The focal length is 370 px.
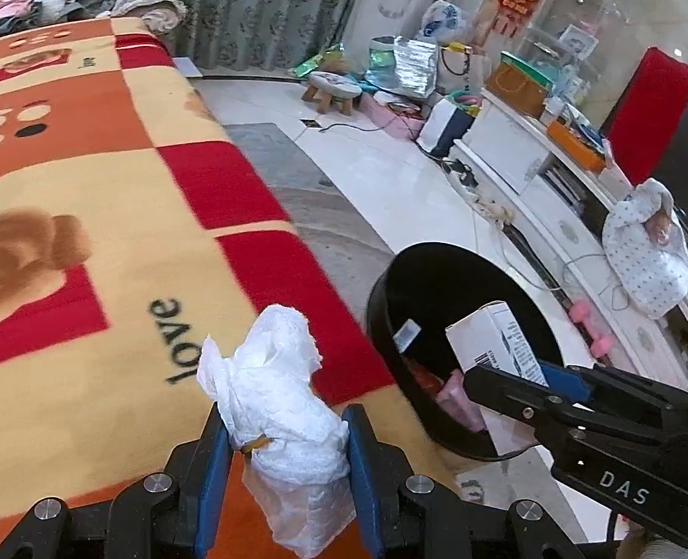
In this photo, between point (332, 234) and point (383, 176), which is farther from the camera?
point (383, 176)

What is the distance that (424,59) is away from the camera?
1707mm

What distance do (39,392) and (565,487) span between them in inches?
45.43

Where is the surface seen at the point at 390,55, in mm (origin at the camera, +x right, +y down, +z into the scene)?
(290, -1197, 1730)

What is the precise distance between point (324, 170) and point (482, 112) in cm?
83.7

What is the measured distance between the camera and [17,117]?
0.26 m

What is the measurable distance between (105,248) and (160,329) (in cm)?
7.3

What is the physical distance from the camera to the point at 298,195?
1145mm

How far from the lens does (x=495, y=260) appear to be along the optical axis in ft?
4.40

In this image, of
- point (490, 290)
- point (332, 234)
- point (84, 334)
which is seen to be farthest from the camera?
point (332, 234)

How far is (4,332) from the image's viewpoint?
0.14 m

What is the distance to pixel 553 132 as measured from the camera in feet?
4.15

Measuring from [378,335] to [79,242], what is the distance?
0.21m

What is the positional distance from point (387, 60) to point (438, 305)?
183.1 centimetres

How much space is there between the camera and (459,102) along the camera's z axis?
5.547 feet

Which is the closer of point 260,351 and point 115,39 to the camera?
point 260,351

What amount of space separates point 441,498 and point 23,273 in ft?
0.79

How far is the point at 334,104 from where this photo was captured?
5.799ft

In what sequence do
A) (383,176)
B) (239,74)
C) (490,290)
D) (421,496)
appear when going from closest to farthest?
(421,496), (490,290), (383,176), (239,74)

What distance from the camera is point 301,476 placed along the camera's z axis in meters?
0.09

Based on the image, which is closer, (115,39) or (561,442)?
(561,442)

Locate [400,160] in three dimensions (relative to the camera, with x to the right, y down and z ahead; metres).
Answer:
(0.261, -0.535, 1.617)

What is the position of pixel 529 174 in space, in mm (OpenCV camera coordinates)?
(808, -469, 1435)
